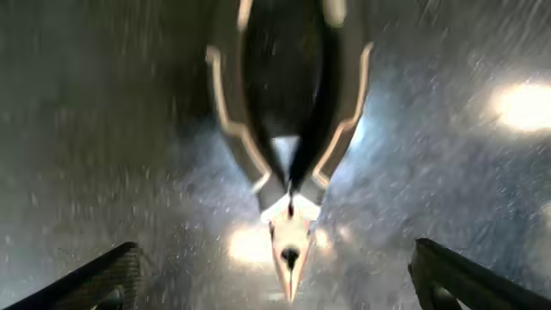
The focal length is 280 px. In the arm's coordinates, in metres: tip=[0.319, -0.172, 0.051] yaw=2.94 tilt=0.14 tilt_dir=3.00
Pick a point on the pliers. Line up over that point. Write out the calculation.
Pliers: at (288, 232)
Going straight down, the gripper lands at: (265, 212)
Offset right in the picture ~ 0.010 m
Offset up in the picture ~ -0.016 m
Picture right, in the arm's axes = (cos(yaw), sin(yaw)) = (cos(2.94), sin(2.94)) = (-0.980, 0.200)
Picture up, in the arm's axes = (-sin(yaw), cos(yaw)) = (-0.200, -0.980)
Move = offset right * picture right + offset up * picture up = 0.010 * (-0.980, 0.200) + (-0.016) * (-0.200, -0.980) = (-0.007, 0.018) m
Goal = tip + move = (0.319, -0.172) + (-0.007, 0.018) = (0.312, -0.154) m
Distance to move = sqrt((-0.007)**2 + 0.018**2) = 0.019 m
Lined up to begin with (within 0.02 m)? 0.019 < 0.02, so yes
